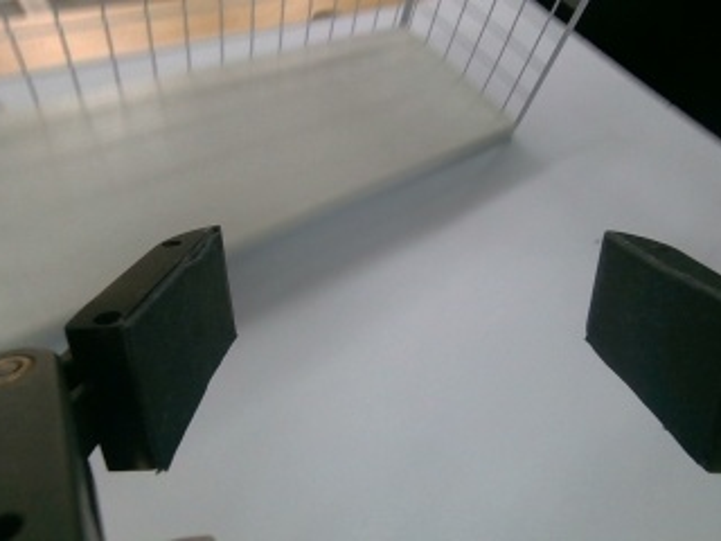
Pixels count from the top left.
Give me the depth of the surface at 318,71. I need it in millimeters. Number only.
393
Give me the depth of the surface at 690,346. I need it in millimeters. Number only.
78
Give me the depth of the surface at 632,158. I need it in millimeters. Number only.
437
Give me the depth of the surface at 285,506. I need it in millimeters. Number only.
221
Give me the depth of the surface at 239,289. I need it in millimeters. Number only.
282
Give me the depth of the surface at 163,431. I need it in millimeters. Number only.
79
